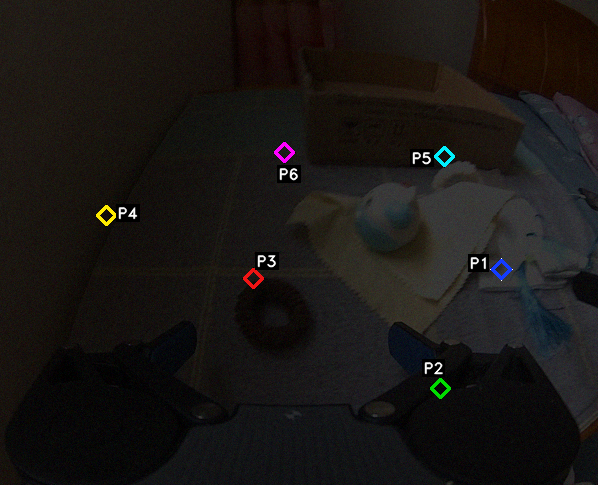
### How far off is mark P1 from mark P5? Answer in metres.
0.142

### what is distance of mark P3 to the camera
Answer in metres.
0.198

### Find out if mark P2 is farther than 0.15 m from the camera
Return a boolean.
False

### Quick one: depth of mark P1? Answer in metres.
0.190

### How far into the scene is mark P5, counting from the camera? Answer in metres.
0.278

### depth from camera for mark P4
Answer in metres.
0.241

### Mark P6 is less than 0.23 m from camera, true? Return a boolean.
False

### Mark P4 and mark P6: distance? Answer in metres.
0.193

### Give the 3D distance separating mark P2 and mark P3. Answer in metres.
0.148

